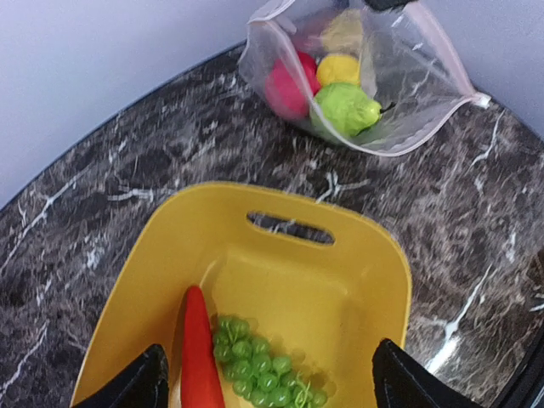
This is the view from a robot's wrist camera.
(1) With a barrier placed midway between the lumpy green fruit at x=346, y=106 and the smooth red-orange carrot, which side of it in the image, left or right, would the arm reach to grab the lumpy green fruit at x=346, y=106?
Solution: right
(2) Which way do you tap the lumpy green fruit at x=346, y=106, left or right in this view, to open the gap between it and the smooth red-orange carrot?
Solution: right
